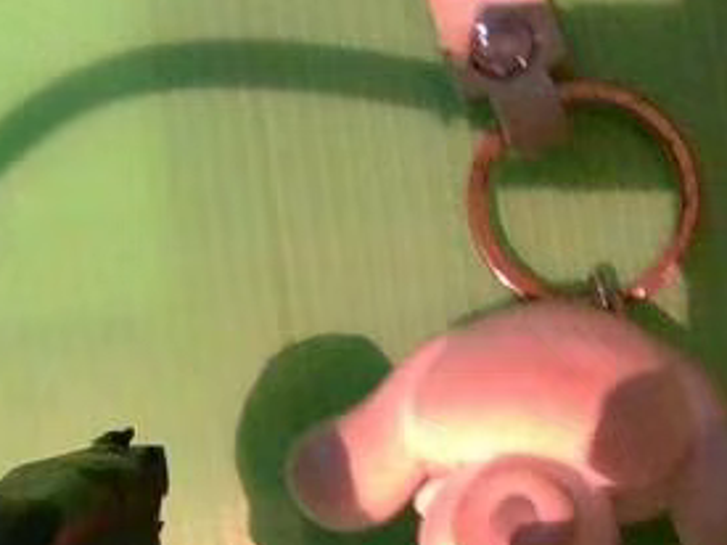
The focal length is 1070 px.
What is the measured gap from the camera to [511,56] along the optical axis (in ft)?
0.396

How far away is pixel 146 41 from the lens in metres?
0.132

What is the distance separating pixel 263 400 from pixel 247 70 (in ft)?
0.127

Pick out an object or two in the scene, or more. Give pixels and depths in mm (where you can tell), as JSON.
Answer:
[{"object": "pink charm", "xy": [514, 482], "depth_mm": 96}, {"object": "ring", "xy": [580, 197]}]

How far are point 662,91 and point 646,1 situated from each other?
11 millimetres

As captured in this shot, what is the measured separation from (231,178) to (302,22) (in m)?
0.020

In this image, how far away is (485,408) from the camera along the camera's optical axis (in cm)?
10.0

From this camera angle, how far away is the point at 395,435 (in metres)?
0.104

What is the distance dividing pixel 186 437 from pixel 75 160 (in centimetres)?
3.6

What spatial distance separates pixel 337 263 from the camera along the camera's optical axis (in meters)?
0.125

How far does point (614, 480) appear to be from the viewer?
0.097 metres

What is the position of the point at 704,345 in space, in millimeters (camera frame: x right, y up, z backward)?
(38, -8, -118)

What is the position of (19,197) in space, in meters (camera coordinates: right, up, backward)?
(-0.041, 0.009, -0.133)

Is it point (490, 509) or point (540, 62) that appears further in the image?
point (540, 62)

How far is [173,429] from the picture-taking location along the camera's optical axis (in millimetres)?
125

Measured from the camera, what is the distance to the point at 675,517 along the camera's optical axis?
0.325 feet

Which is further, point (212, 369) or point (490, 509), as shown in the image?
point (212, 369)
